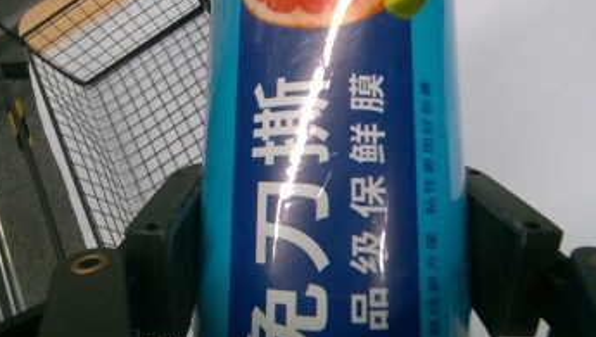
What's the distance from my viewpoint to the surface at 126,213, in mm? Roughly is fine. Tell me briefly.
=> Roughly 306mm from the viewpoint.
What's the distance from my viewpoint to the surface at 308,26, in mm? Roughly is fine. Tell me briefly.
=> Roughly 71mm from the viewpoint.
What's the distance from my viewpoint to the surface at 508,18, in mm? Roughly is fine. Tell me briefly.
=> Roughly 304mm from the viewpoint.
